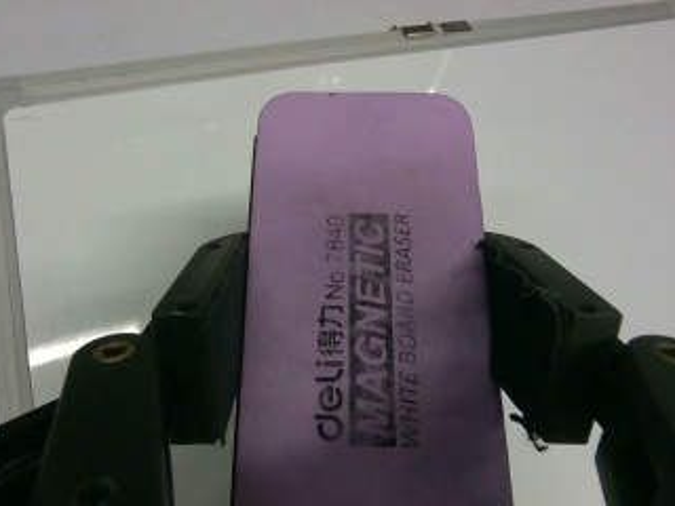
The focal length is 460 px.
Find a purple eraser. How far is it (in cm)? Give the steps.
Position in the image: (372, 420)
Endpoints: (247, 299), (486, 299)
Span in the image = 486 − 247 = 239 px
Real span ≈ 4.5 cm
Distance from the camera = focal length × real span ÷ span in the image = 460 × 4.5 ÷ 239 = 8.7 cm
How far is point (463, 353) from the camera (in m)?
0.083
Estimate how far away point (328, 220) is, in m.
0.091
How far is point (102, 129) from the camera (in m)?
0.199
